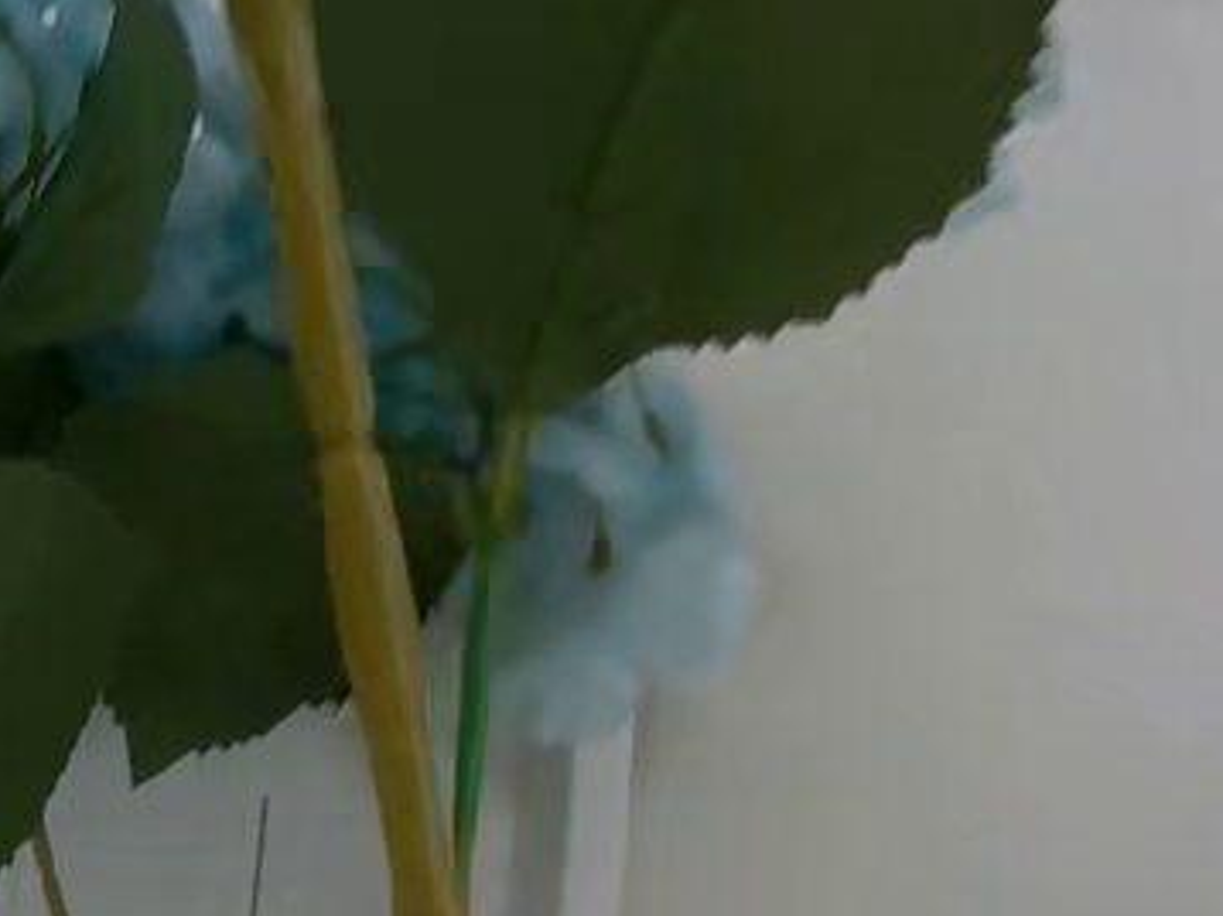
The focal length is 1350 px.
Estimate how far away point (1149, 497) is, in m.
0.346
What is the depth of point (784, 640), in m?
0.319
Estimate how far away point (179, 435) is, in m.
0.225
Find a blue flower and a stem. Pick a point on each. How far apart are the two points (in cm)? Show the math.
Blue flower: pixel (633, 548), depth ≈ 26.0 cm
Stem: pixel (59, 910), depth ≈ 26.6 cm
Difference in the image plane ≈ 13.4 cm
Depth difference = 26.6 - 26.0 = 0.6 cm
Total distance = √(difference in the image plane² + depth difference²) = √(13.4² + 0.6²) = 13.4 cm
